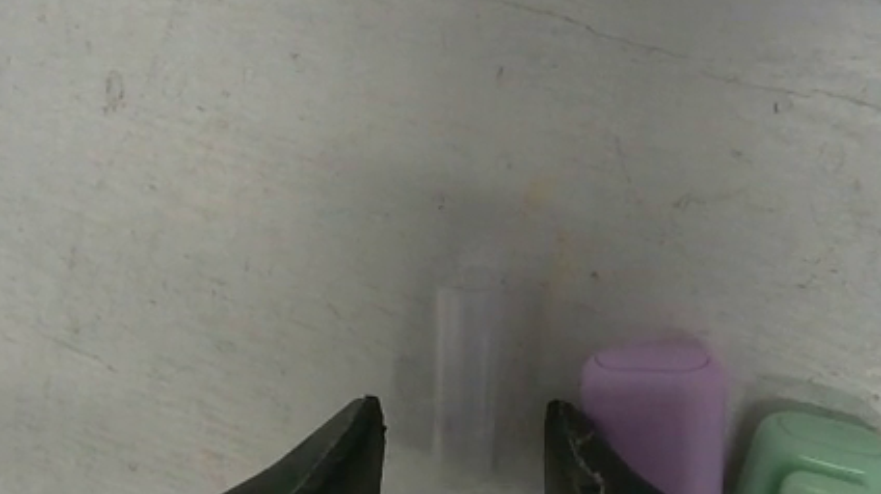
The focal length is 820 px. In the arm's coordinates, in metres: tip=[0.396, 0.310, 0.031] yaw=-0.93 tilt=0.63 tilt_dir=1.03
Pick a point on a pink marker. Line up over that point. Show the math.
Pink marker: pixel (653, 397)
Going straight down, the gripper lands at: (476, 401)
Gap right in the picture ≈ 0.035 m
Gap up in the picture ≈ 0.011 m
Picture right, in the arm's axes = (cos(yaw), sin(yaw)) = (cos(-0.93), sin(-0.93)) = (0.598, -0.802)
Picture up, in the arm's axes = (-sin(yaw), cos(yaw)) = (0.802, 0.598)
Move = gap right × picture right + gap up × picture up = 0.035 × (0.598, -0.802) + 0.011 × (0.802, 0.598) = (0.030, -0.021) m
Goal = tip + move = (0.396, 0.310) + (0.030, -0.021) = (0.426, 0.289) m
Length of the move = √(0.030² + (-0.021)²) = 0.037 m
Lined up to begin with (within 0.02 m)? 0.037 ≥ 0.02, so no
